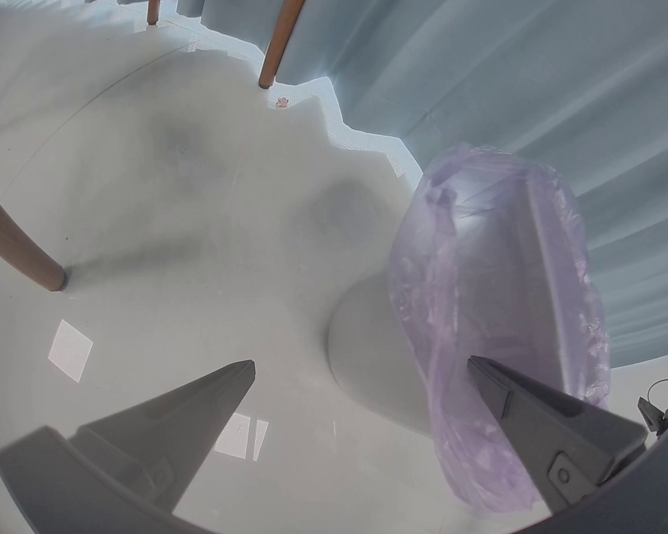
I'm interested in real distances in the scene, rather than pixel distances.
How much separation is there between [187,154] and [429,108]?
0.419m

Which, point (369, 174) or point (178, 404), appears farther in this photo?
point (369, 174)

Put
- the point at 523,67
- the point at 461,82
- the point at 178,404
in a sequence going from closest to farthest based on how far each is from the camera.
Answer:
the point at 178,404 < the point at 523,67 < the point at 461,82

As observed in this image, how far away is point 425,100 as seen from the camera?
1.083 ft

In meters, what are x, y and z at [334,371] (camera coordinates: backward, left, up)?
(-0.256, 0.001, -0.122)

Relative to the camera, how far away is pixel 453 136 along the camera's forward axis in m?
0.344

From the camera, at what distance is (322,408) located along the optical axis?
0.246 meters

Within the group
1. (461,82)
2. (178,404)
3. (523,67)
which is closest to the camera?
(178,404)

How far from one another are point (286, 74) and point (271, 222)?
0.269m

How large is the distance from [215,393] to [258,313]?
18.5 centimetres

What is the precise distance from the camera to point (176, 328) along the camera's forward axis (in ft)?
0.672

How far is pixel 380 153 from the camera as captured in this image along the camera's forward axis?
427 mm

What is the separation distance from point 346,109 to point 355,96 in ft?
0.108

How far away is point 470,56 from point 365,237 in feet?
1.146

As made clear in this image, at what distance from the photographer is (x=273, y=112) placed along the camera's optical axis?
335mm

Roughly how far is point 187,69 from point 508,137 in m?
0.552

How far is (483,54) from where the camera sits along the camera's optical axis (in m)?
0.228

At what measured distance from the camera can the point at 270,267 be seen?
27.1 centimetres

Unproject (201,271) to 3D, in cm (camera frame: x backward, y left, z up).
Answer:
(-23.3, 14.4, -0.7)

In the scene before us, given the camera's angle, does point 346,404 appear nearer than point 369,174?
Yes

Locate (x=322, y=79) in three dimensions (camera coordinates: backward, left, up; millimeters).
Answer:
(-382, 32, 384)

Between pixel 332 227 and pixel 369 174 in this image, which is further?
pixel 369 174

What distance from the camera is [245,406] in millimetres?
210
